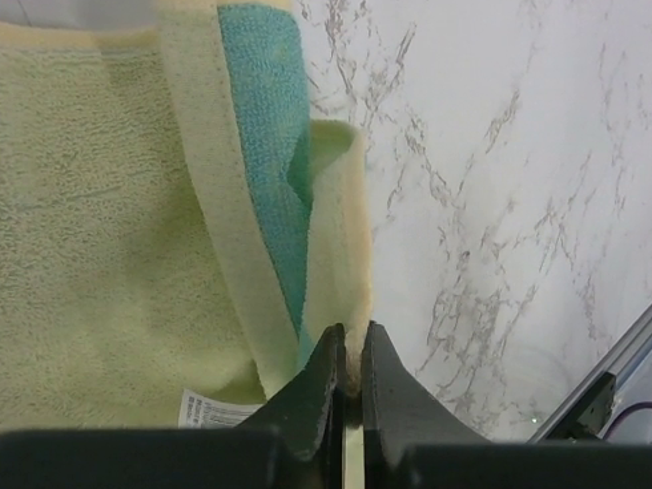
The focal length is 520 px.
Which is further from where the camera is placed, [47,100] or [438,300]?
[438,300]

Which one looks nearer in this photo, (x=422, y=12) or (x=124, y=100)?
(x=124, y=100)

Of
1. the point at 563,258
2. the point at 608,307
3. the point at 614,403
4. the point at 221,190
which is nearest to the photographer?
the point at 221,190

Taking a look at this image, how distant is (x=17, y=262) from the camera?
14.3 centimetres

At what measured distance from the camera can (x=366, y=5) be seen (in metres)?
0.207

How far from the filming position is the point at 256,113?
14.8 centimetres

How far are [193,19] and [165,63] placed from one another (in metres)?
0.013

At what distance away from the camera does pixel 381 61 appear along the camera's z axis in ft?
0.721

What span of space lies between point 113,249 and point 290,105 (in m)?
0.068

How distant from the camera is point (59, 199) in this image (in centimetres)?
14.6

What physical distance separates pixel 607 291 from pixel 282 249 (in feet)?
1.311

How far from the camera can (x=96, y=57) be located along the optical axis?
0.148m

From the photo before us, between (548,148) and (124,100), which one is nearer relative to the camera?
(124,100)

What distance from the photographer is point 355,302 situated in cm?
14.5

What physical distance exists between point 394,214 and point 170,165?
0.119 meters

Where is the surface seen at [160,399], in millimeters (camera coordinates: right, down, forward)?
(-57, 54, 180)

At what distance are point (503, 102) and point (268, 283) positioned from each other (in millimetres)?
183

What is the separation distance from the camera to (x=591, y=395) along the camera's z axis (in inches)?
19.43

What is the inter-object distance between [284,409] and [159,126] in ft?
0.340

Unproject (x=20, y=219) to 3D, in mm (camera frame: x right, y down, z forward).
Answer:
(-80, -6, 141)

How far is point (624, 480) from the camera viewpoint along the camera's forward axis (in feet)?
0.102

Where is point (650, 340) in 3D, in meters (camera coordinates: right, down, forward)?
(0.381, 0.113, 0.580)

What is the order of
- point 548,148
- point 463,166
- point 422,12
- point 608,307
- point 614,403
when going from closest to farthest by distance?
point 422,12 → point 463,166 → point 548,148 → point 608,307 → point 614,403
